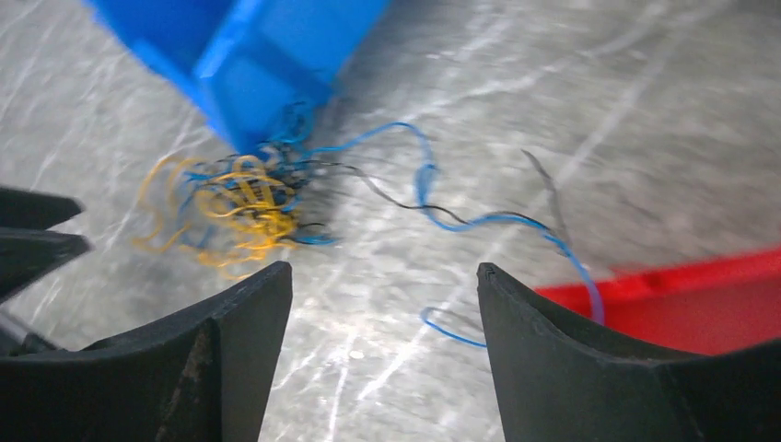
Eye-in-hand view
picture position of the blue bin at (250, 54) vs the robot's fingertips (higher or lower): Higher.
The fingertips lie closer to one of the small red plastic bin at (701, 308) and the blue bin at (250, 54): the blue bin.
